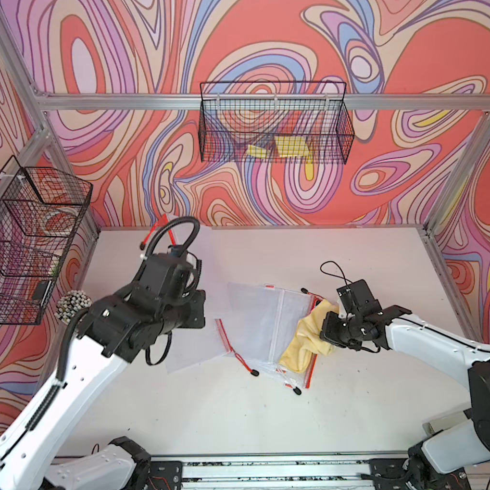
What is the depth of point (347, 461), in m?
0.785
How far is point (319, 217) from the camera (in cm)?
124.6
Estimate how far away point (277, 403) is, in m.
0.857
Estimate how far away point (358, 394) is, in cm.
87.6
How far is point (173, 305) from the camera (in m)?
0.525
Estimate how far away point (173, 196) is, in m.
1.170
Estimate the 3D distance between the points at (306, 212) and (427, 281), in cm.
44.5
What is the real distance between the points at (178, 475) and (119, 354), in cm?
45.7
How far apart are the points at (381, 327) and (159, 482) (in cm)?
55.8
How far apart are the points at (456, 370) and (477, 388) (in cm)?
5.1
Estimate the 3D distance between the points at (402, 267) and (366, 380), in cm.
40.7
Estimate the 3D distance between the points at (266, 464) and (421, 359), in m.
0.428
